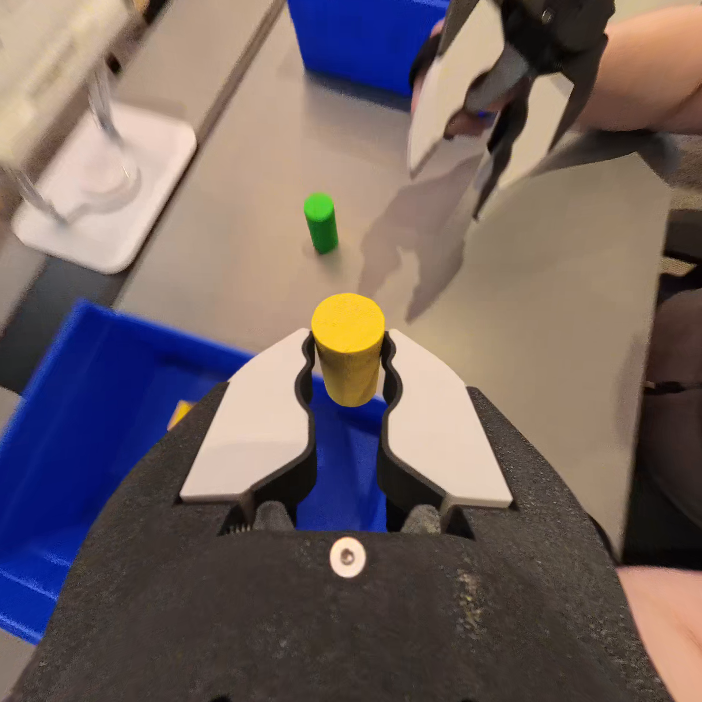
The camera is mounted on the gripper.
(1) Find the distance between the grey desk located at (x=532, y=304) and the camera.
A: 89 cm B: 33 cm C: 54 cm D: 20 cm
Solution: B: 33 cm
(2) Which sits further from the lens, point (x=37, y=377) or the yellow cylinder located at (x=348, y=347)?
A: point (x=37, y=377) B: the yellow cylinder located at (x=348, y=347)
Solution: A: point (x=37, y=377)
(3) Which is farther from the spot the photo was taken from, point (x=183, y=67) or point (x=484, y=320)?
A: point (x=183, y=67) B: point (x=484, y=320)
Solution: A: point (x=183, y=67)
(4) Report the depth difference of point (x=634, y=521) with respect to the green cylinder located at (x=321, y=222).
A: 24 cm B: 11 cm
Solution: B: 11 cm
(5) What is the distance between the camera and point (x=117, y=138)?
A: 79 cm B: 10 cm C: 40 cm D: 20 cm
Solution: C: 40 cm
